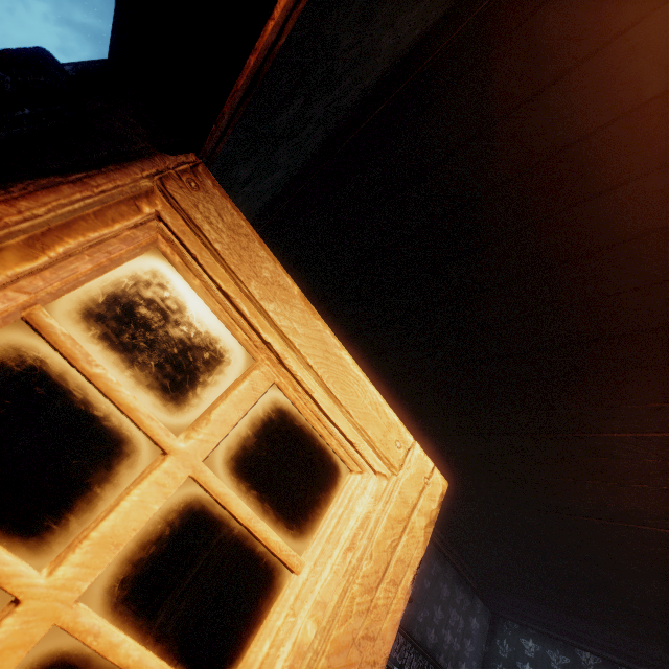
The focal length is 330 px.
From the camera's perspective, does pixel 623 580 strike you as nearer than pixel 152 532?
Yes

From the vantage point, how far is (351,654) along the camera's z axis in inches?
34.7

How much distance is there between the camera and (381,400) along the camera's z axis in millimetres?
1165

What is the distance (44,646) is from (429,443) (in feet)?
13.2

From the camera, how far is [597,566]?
4.03 meters

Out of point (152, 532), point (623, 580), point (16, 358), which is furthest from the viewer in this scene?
point (152, 532)

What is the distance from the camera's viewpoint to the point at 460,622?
5695 mm

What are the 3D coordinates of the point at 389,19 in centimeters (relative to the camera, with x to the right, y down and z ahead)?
(21, -118, 125)

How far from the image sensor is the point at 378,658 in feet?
3.05

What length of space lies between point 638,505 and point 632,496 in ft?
0.46

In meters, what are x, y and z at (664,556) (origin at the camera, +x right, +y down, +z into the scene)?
(3.31, 2.23, 3.36)

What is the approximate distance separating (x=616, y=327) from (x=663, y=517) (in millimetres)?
2190

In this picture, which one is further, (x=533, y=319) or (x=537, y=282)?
(x=533, y=319)

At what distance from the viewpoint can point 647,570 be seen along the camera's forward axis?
361 centimetres

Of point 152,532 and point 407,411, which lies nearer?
point 407,411

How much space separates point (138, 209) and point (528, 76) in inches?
81.4

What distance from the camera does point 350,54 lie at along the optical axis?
1.30 m

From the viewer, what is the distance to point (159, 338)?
147 inches

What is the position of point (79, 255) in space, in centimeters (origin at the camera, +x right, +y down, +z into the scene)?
(-54, -17, 71)

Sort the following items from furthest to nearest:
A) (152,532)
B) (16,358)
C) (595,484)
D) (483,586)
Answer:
(152,532) > (483,586) > (595,484) > (16,358)

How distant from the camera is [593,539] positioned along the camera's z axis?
3775 mm

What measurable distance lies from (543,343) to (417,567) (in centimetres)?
218

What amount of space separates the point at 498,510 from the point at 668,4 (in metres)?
4.84
